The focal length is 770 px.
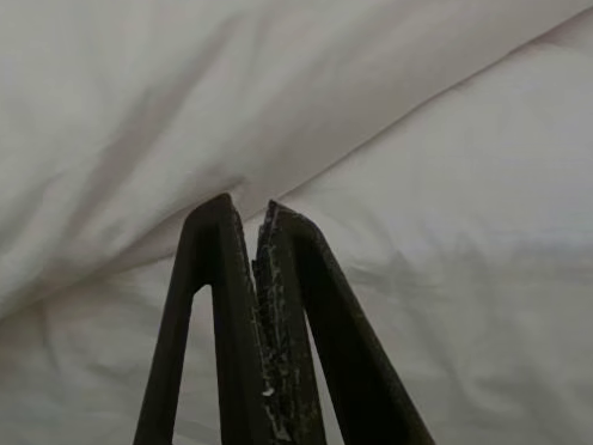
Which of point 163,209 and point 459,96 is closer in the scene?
point 163,209

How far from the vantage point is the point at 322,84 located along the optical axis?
322mm

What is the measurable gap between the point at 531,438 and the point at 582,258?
0.285ft

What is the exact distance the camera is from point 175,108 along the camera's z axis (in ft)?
0.987

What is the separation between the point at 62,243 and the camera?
0.949 feet

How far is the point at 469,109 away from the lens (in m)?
0.370

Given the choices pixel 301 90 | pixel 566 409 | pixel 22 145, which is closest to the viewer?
pixel 22 145

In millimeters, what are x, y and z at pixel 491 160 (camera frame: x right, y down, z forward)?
(84, -26, 353)

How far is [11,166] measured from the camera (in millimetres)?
279

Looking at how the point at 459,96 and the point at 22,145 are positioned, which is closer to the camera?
the point at 22,145

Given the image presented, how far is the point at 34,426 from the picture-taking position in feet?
1.153

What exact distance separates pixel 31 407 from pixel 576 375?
9.68 inches

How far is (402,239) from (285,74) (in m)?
0.085

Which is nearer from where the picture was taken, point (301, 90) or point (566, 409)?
point (301, 90)

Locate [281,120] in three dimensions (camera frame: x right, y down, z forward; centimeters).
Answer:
(-0.7, -4.1, 31.4)

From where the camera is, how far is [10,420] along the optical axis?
0.350m

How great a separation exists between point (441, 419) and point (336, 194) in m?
0.113

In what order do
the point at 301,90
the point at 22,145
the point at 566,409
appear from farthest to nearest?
the point at 566,409 > the point at 301,90 > the point at 22,145

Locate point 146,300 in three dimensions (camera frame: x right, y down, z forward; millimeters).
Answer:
(-65, 34, 325)

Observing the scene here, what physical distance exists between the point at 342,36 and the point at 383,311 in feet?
0.383

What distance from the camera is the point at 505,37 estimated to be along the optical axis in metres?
0.386

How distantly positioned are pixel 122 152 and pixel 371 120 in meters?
0.112

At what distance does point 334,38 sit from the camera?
1.066 feet
